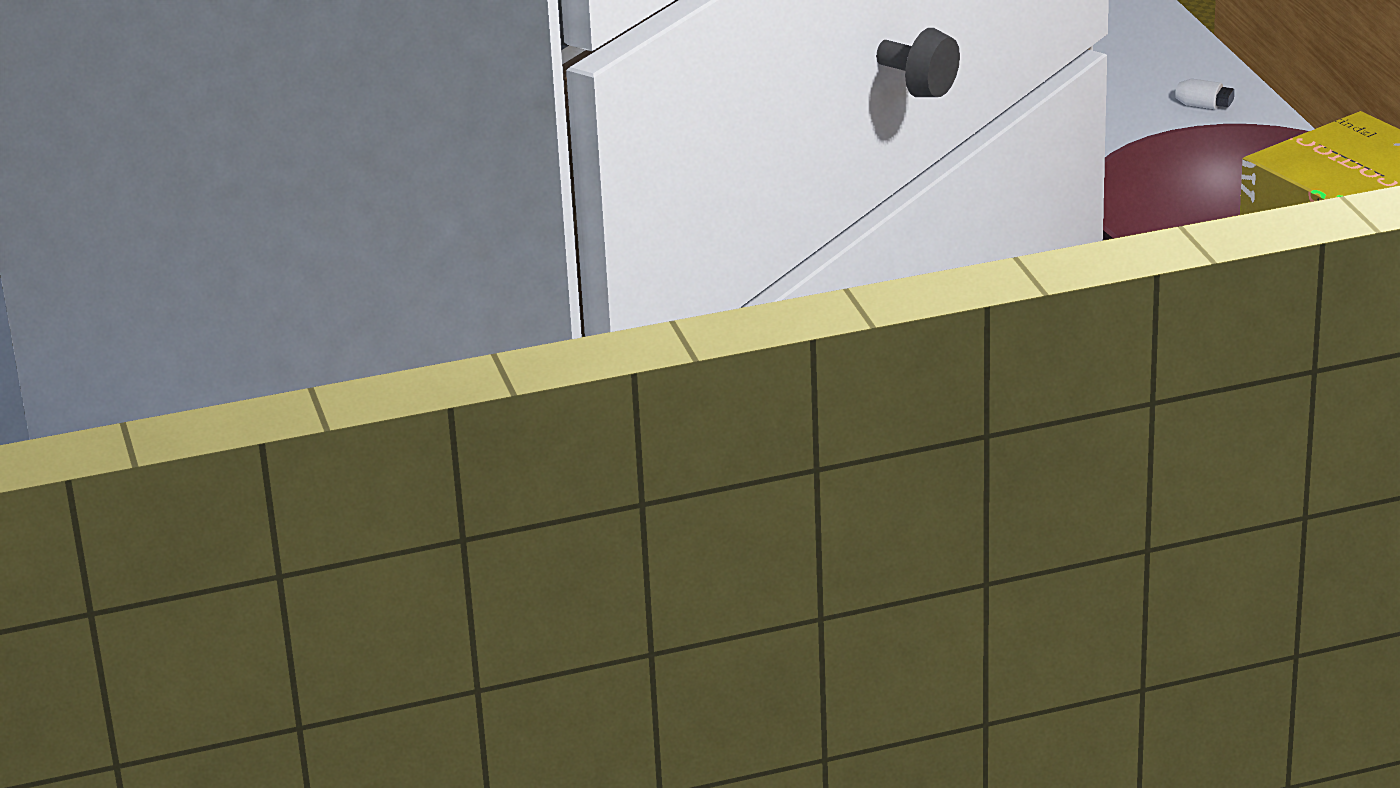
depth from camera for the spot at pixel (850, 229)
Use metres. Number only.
1.30
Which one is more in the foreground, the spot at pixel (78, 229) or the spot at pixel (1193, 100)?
spot at pixel (78, 229)
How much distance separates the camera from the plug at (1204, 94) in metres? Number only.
1.68
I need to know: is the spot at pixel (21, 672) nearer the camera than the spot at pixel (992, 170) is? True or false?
true
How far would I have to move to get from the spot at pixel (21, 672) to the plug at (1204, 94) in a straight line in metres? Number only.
1.06
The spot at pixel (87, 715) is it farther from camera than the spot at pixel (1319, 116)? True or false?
false
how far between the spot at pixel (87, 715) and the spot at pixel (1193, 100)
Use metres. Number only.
1.05
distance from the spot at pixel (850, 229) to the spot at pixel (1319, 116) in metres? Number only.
1.01
